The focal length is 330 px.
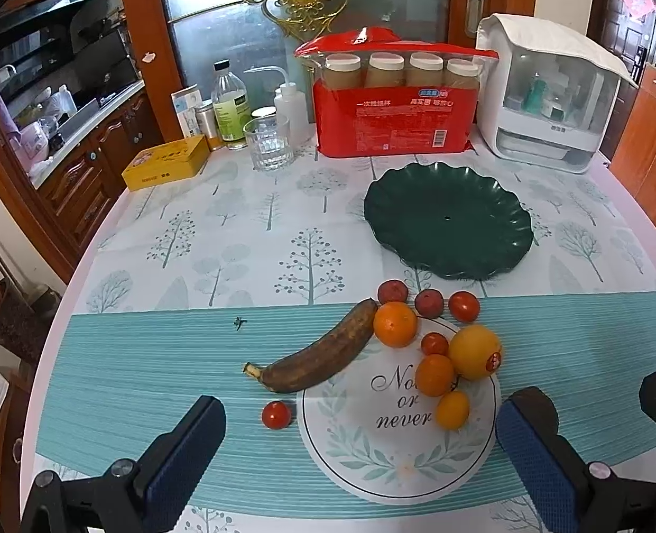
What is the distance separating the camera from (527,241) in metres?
0.374

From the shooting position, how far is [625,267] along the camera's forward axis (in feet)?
1.180

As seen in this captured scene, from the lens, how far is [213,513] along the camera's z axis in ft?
0.739

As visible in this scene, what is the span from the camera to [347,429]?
27.3 centimetres

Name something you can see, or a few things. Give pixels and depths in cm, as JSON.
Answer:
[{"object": "brown banana", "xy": [318, 356], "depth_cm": 29.3}, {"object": "cherry tomato", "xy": [434, 344], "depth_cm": 29.7}, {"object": "empty green plate", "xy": [448, 219], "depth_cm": 43.9}, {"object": "table", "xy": [158, 244], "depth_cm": 47.5}, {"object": "round mat", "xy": [402, 457], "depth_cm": 25.0}]

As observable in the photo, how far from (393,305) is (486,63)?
18.29 inches

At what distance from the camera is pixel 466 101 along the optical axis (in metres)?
0.475

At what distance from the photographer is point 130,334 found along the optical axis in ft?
1.209

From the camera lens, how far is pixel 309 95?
0.658m

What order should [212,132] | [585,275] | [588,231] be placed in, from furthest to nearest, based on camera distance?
1. [212,132]
2. [588,231]
3. [585,275]

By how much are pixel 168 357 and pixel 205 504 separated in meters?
0.175

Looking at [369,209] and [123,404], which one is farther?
[369,209]

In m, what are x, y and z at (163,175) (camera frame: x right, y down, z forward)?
(-0.341, -0.194, 0.595)

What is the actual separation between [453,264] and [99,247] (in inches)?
23.54

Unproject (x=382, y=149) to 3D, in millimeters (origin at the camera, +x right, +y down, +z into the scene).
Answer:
(94, -214, 561)

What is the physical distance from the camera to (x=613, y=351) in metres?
0.278

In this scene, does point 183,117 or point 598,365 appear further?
point 183,117

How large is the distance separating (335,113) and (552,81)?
0.403 m
